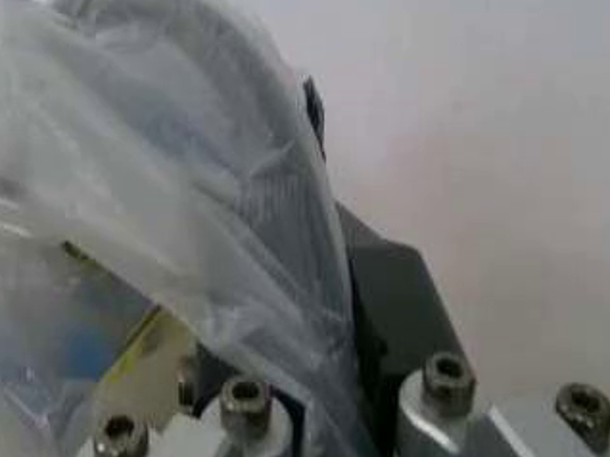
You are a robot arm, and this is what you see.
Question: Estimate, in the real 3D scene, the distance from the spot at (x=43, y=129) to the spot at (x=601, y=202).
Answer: Approx. 0.383 m.

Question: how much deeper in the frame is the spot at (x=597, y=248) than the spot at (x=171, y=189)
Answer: Approx. 0.316 m.

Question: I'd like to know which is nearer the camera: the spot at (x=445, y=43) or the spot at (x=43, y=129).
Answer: The spot at (x=43, y=129).

